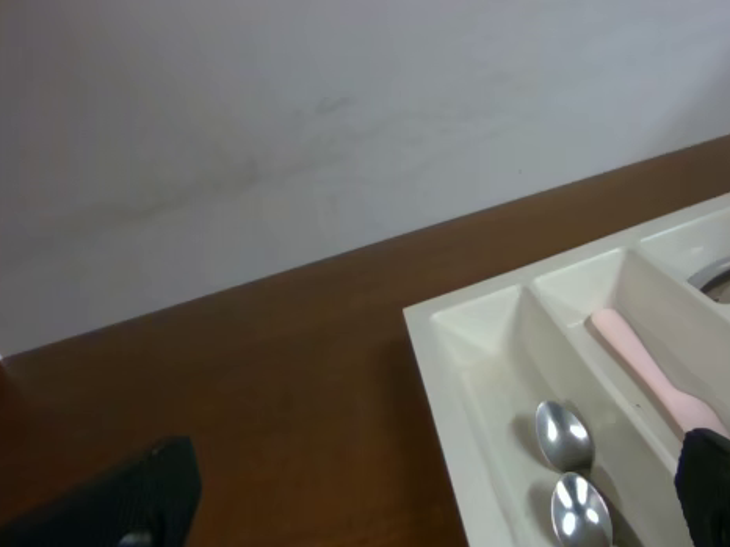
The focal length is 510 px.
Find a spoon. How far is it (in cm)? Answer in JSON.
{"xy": [581, 516], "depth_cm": 23.1}
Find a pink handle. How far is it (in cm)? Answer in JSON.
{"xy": [693, 412], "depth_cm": 28.6}
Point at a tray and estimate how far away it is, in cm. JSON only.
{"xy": [511, 351], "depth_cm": 37.3}
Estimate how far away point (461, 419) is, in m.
0.27
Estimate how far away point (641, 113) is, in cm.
58.8
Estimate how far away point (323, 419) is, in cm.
37.6
